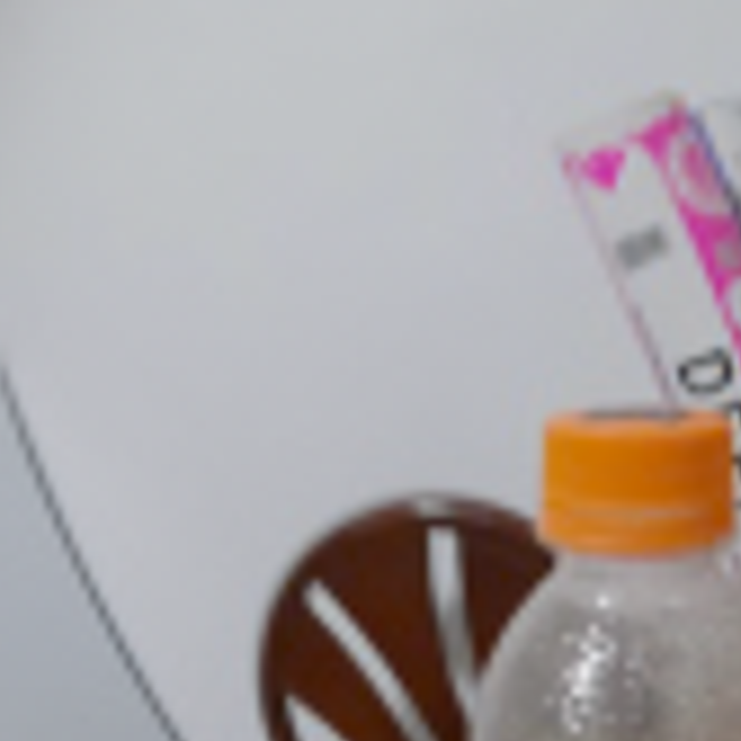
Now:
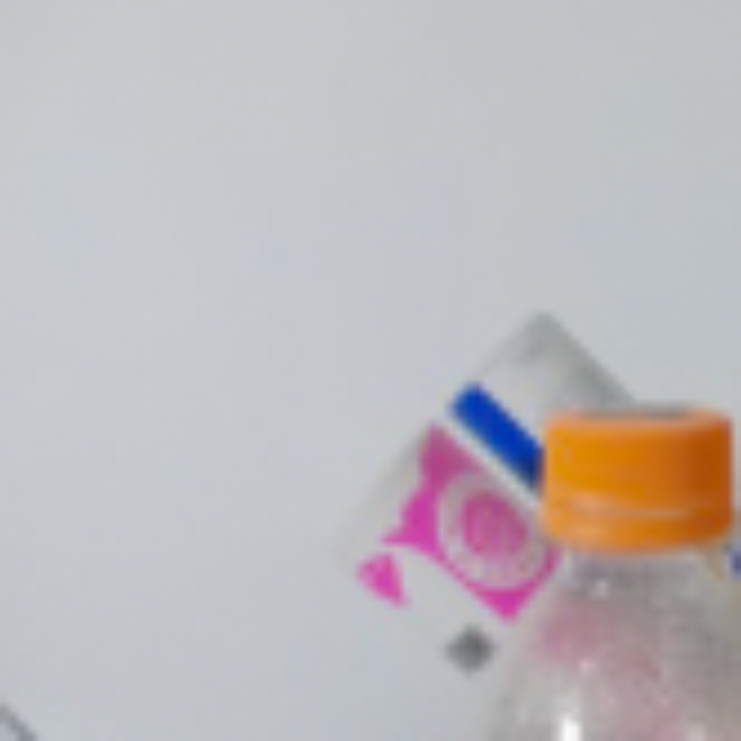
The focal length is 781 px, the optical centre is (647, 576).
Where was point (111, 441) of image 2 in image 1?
[249, 133]
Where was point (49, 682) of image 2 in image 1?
[61, 346]
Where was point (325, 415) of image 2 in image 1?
[464, 175]
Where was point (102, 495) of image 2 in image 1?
[214, 178]
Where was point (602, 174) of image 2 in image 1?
out of view
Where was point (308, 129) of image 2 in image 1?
out of view
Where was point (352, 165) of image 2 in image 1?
out of view
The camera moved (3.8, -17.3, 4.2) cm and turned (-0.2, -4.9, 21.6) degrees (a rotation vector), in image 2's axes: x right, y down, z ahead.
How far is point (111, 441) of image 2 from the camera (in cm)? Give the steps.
In image 1: (249, 133)
Lens distortion: too large to triangulate
Depth ≈ 71.0 cm
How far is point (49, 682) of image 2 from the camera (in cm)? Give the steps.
In image 1: (61, 346)
Lens distortion: too large to triangulate
Depth ≈ 88.7 cm
